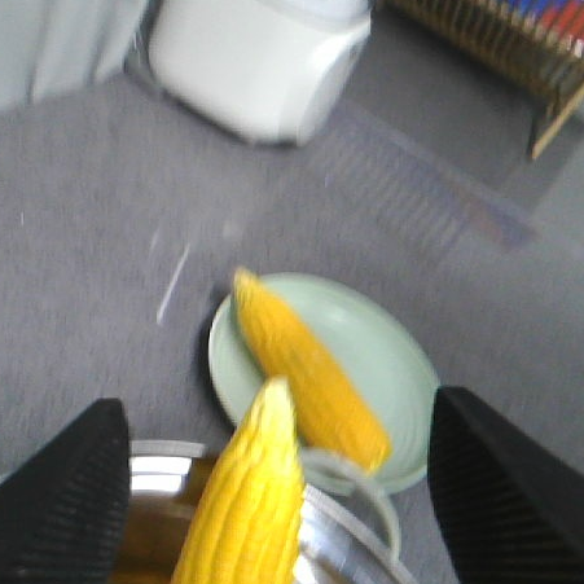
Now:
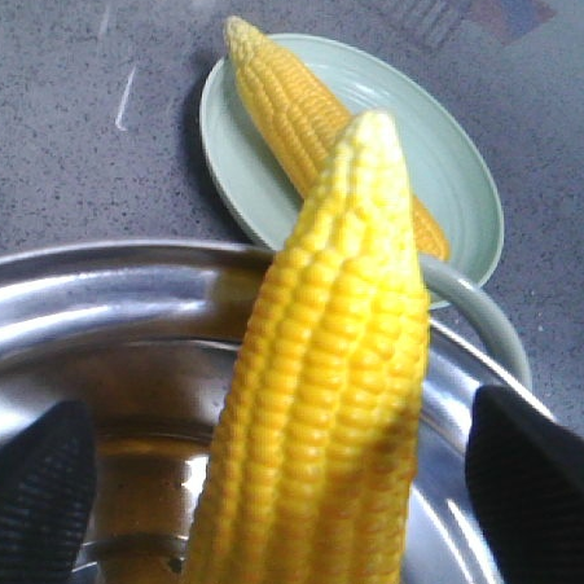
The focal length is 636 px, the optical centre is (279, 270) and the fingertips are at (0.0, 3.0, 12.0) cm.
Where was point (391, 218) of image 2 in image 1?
[277, 444]
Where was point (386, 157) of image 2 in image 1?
[276, 409]
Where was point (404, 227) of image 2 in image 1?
[285, 448]
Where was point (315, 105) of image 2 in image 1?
[292, 337]
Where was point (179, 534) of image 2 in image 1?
out of view
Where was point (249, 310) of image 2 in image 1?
[201, 493]
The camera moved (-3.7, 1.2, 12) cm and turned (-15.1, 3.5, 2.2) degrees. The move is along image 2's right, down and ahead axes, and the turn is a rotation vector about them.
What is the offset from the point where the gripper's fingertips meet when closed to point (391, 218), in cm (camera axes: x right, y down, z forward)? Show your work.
In image 1: (277, 444)
Lens distortion: small
Corrected for the turn = (277, 444) rotated by (15.1, -3.5, -2.2) degrees = (242, 273)
Disparity in x = 242 - 391 = -149 px
Pixels from centre = 242 - 279 = -37 px
Depth = (focal length * move right - pixels from centre * move ahead) / disparity = (636 * (-3.7) - (-37) * 12) / (-149) = (-2353.2 - (-444)) / (-149) = -1909.2 / (-149) = 12.8 cm
Right of the camera = (x - centre x) * depth / focal length = (391 - 279) * 12.8 / 636 = 2.3 cm
Down from the camera = (y - centre y) * depth / focal length = (218 - 270) * 12.8 / 636 = -1.0 cm
Offset = (right, down, depth) - fingertips = (2.3, -1.0, 12.8) - (0.0, 3.0, 12.0) = (2.3, -4.0, 0.8) cm
Would closing now pinch that exact spot? no
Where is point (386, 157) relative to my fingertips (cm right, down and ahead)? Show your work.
In image 1: (276, 409)
Lens distortion: small
Corrected for the turn = (276, 409) rotated by (15.1, -3.5, -2.2) degrees = (239, 240)
Disparity in x = 239 - 386 = -147 px
Pixels from centre = 239 - 279 = -40 px
Depth = (focal length * move right - pixels from centre * move ahead) / disparity = (636 * (-3.7) - (-40) * 12) / (-147) = (-2353.2 - (-480)) / (-147) = -1873.2 / (-147) = 12.7 cm
Right of the camera = (x - centre x) * depth / focal length = (386 - 279) * 12.7 / 636 = 2.1 cm
Down from the camera = (y - centre y) * depth / focal length = (157 - 270) * 12.7 / 636 = -2.3 cm
Offset = (right, down, depth) - fingertips = (2.1, -2.3, 12.7) - (0.0, 3.0, 12.0) = (2.1, -5.3, 0.7) cm
Would closing now pinch that exact spot? no
